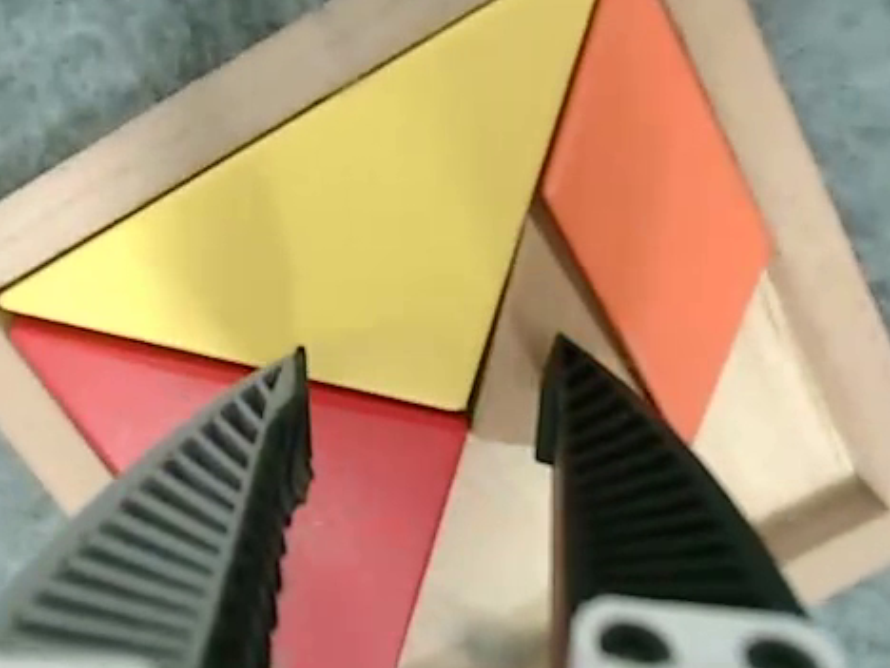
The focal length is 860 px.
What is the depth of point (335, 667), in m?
0.137
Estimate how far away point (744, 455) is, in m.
0.138
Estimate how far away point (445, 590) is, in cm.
14.0
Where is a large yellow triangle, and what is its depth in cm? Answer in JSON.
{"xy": [348, 231], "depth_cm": 11.4}
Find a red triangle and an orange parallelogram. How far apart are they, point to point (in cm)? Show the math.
Red triangle: at (367, 533), depth ≈ 12.8 cm
Orange parallelogram: at (651, 248), depth ≈ 11.8 cm
Difference across the image ≈ 5.7 cm
Depth difference = 12.8 − 11.8 = 1.0 cm
Total distance = √(difference across the image² + depth difference²) = √(5.7² + 1.0²) = 5.8 cm
